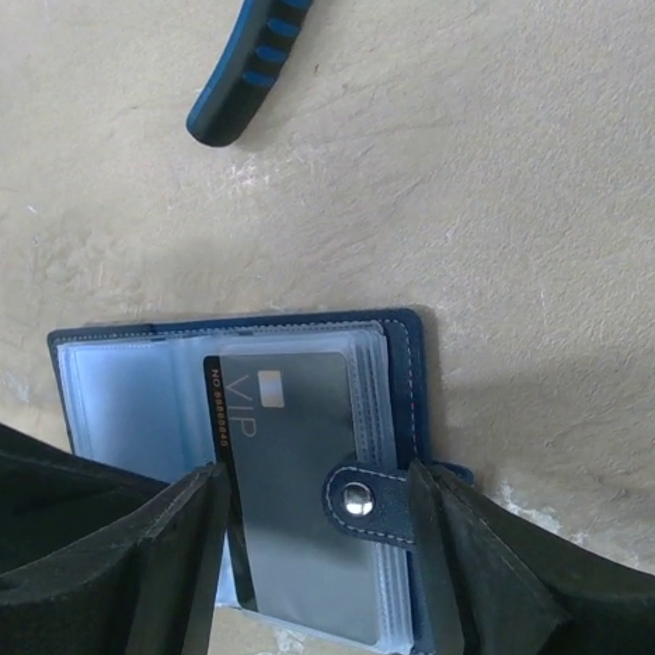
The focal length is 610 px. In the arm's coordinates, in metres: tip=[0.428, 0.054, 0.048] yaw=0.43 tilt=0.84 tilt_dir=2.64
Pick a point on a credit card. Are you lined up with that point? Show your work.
Credit card: at (281, 410)
Going straight down, the gripper lands at: (365, 429)
Offset right in the image ≈ -0.028 m
Offset up in the image ≈ 0.001 m
Image right, in the arm's axes = (cos(yaw), sin(yaw)) = (cos(0.43), sin(0.43)) = (0.909, 0.417)
Image up, in the arm's axes = (-sin(yaw), cos(yaw)) = (-0.417, 0.909)
Move = offset right · image right + offset up · image up = -0.028 · (0.909, 0.417) + 0.001 · (-0.417, 0.909) = (-0.026, -0.011) m
Goal = tip + move = (0.428, 0.054) + (-0.026, -0.011) = (0.402, 0.043) m
Length of the move = √((-0.026)² + (-0.011)²) = 0.028 m
Lined up (within 0.02 m)? 0.028 ≥ 0.02, so no
